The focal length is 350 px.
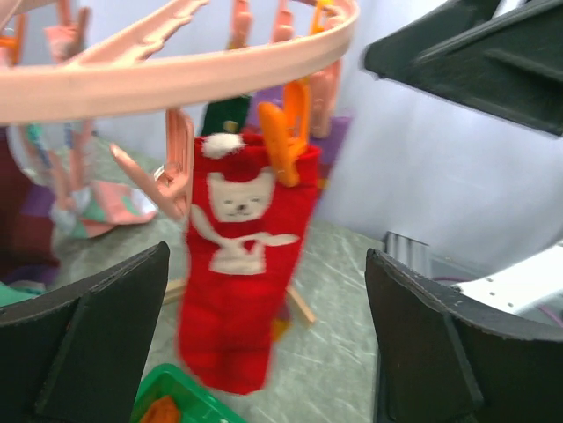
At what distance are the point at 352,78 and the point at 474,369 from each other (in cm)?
59.0

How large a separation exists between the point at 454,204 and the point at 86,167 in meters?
0.634

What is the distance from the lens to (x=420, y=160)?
63.9cm

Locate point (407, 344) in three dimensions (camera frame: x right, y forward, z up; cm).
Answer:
(3.7, 9.8, -3.7)

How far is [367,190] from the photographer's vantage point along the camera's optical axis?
0.706 meters

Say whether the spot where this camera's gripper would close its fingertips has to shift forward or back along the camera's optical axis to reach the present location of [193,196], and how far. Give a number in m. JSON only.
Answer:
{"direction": "forward", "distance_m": 0.054}

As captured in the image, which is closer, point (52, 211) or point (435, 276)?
point (52, 211)

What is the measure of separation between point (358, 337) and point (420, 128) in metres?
0.373

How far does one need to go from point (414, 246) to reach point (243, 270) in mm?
591

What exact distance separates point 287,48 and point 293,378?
1.454ft

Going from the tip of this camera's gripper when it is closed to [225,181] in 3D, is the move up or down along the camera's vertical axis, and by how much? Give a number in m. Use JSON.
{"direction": "up", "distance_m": 0.036}

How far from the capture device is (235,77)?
0.432ft

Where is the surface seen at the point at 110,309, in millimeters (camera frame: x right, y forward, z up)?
(-49, 98, -28)

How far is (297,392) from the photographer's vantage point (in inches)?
18.07

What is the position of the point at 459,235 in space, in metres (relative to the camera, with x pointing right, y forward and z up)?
(0.372, 0.709, -0.046)

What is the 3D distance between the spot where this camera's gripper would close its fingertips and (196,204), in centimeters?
7.6

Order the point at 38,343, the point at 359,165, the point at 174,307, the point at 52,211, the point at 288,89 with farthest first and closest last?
the point at 359,165
the point at 174,307
the point at 52,211
the point at 288,89
the point at 38,343

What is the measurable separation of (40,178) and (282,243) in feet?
1.101

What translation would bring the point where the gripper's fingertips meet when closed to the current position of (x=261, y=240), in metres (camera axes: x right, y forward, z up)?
(-0.006, 0.079, 0.000)

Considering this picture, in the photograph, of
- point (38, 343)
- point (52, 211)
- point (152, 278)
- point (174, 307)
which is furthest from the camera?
point (174, 307)

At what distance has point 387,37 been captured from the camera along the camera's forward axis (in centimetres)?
20.6

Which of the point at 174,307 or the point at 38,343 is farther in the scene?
the point at 174,307

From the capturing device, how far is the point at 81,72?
0.339 feet

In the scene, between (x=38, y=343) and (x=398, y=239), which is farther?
(x=398, y=239)

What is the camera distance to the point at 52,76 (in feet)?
0.331

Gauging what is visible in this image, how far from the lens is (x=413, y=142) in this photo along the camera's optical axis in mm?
622

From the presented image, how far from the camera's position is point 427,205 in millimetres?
690
